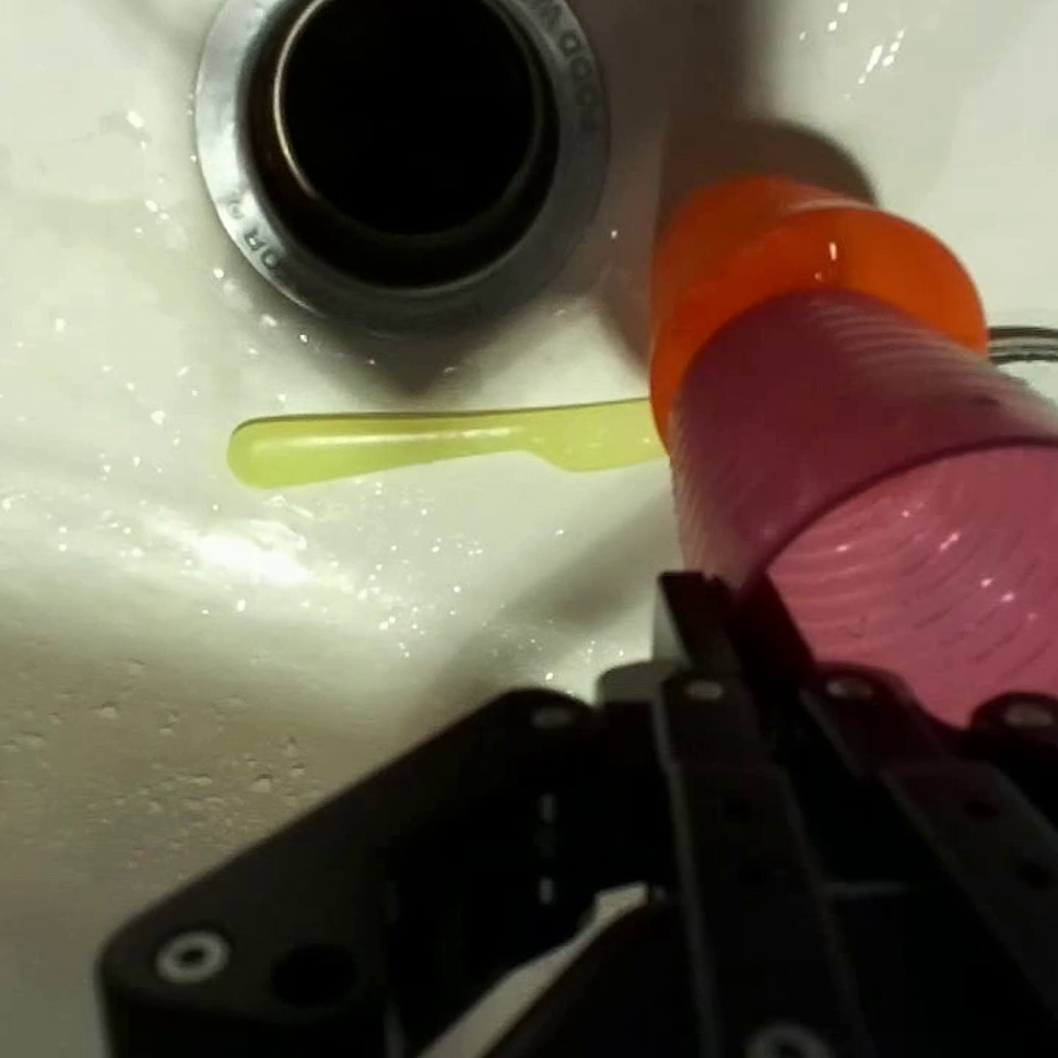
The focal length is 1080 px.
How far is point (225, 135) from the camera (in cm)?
29.4
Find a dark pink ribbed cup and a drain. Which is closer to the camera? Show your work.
Dark pink ribbed cup: at (979, 556), depth ~ 18.3 cm
Drain: at (404, 137), depth ~ 30.7 cm
Compare the depths: 18.3 < 30.7
Closer to the camera: dark pink ribbed cup
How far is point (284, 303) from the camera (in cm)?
31.8
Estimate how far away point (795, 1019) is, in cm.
7.0
